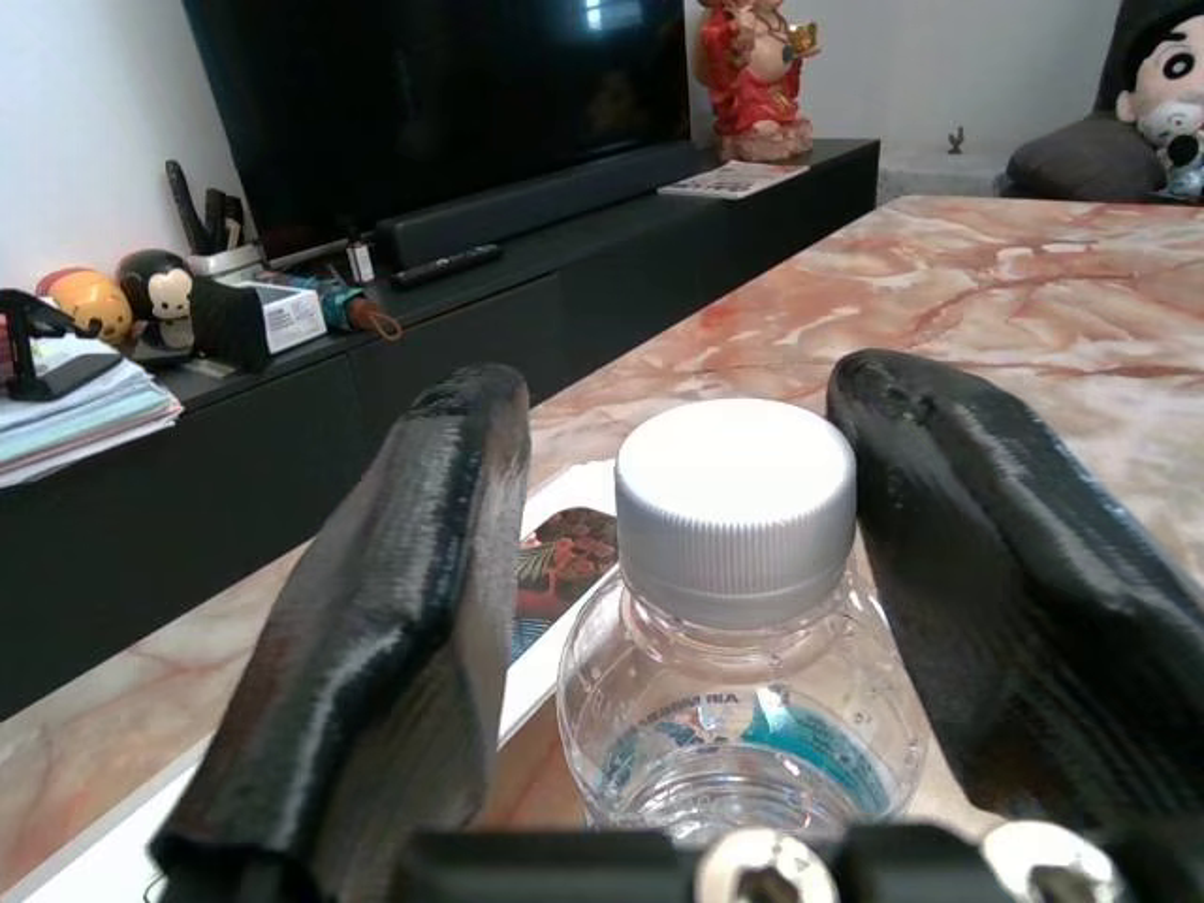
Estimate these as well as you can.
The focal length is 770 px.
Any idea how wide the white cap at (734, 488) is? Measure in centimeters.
2.6 cm
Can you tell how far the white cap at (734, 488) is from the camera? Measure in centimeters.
8.0 cm
